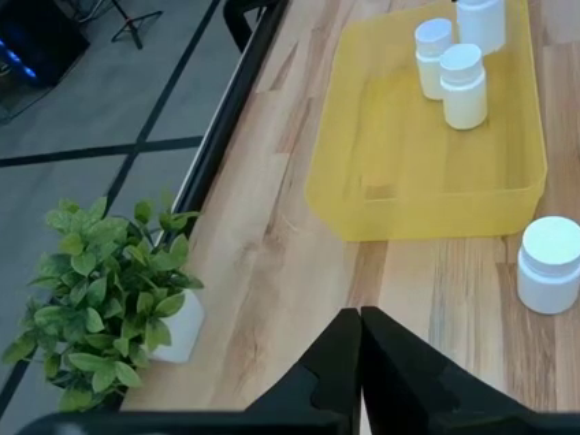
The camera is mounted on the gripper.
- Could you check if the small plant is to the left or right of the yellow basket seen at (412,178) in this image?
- Left
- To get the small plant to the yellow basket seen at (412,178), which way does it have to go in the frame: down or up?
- Up
